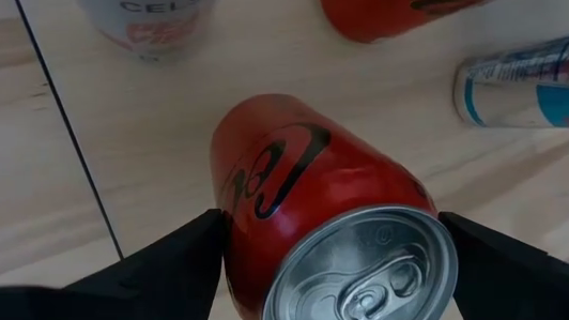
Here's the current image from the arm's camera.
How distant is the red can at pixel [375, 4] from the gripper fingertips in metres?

About 0.122 m

